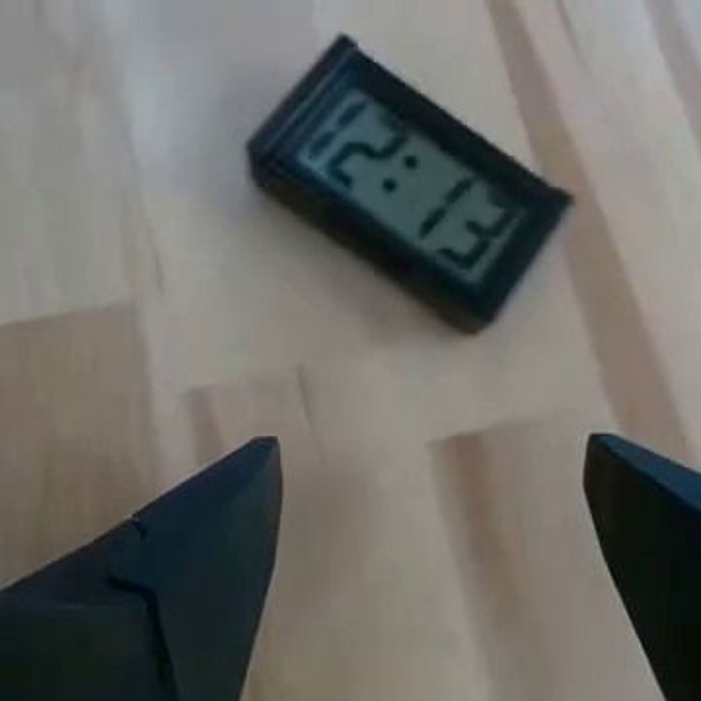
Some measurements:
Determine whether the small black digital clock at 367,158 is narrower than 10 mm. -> no
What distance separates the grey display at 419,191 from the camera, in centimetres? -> 13.1 cm
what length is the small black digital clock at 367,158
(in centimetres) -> 6.1 cm
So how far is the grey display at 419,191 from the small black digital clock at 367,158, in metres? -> 0.013 m
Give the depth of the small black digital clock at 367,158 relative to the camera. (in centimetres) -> 13.1 cm
